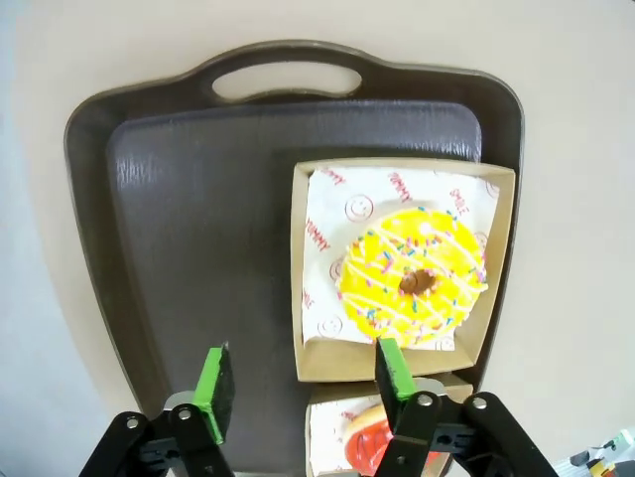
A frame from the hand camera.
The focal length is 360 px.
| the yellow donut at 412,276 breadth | 9 centimetres |
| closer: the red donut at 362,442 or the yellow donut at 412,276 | the yellow donut |
